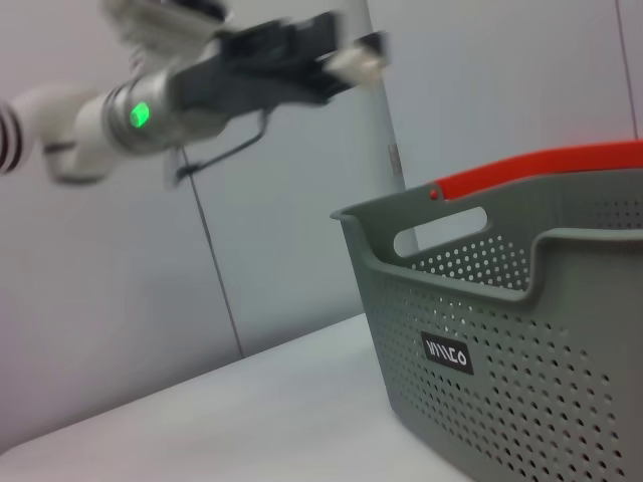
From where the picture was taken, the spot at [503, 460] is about 38.9 centimetres away.
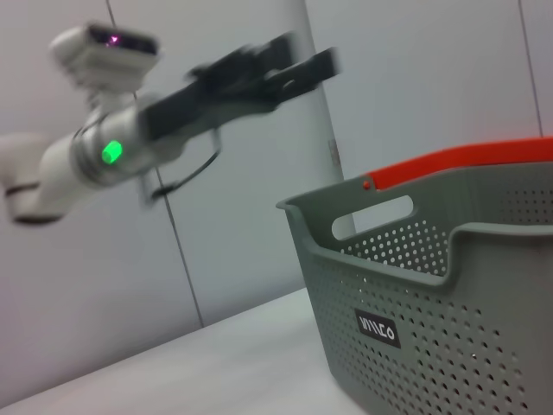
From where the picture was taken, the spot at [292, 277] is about 92.9 centimetres away.
